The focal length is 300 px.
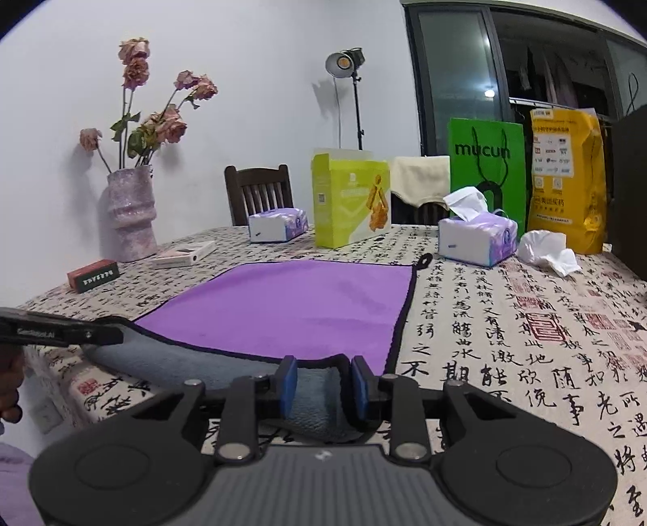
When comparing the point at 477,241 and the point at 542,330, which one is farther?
the point at 477,241

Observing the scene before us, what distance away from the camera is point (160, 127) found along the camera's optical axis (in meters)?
0.526

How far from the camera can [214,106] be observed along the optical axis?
936 mm

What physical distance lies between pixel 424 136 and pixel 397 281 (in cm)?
190.5

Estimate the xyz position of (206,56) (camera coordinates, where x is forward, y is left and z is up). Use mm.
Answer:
(824, 461, 904)

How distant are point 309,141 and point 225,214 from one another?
82.5cm

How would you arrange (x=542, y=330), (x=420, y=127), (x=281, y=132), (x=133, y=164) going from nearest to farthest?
(x=542, y=330)
(x=133, y=164)
(x=281, y=132)
(x=420, y=127)

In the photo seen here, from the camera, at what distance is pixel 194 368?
0.175 meters

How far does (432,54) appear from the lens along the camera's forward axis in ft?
5.135

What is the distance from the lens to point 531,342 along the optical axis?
21.1cm

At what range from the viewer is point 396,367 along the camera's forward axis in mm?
206

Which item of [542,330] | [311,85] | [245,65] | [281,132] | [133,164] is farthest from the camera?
[311,85]

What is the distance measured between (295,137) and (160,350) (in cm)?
156.6

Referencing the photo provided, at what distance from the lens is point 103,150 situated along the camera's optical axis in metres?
0.584

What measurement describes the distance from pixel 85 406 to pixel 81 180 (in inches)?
27.57

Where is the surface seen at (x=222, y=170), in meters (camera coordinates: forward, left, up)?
(1.051, 0.399, 0.466)

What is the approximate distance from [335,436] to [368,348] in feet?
0.316

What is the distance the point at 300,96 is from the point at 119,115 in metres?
1.170

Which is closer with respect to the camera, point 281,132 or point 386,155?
point 281,132

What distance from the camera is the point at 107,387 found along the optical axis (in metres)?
0.190

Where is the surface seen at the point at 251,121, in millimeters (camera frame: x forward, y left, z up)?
(1148, 328, 749)

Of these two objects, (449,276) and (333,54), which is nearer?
(449,276)

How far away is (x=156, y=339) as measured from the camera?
23.2 cm
